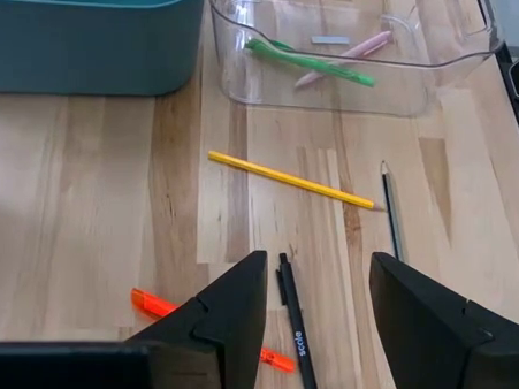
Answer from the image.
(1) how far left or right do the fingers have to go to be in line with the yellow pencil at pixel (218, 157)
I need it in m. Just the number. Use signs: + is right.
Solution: -0.078
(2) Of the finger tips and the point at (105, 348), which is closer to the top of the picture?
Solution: the finger tips
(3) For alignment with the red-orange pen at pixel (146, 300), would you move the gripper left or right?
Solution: left
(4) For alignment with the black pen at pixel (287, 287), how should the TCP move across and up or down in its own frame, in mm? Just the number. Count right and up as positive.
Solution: -14, -114
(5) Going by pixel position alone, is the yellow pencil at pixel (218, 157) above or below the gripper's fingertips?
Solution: above
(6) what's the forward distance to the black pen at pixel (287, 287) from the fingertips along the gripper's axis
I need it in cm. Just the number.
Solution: 17.2
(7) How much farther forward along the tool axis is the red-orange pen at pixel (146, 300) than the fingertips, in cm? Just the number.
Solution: 14.7
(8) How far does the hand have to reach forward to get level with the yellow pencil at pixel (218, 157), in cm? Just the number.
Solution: 24.0
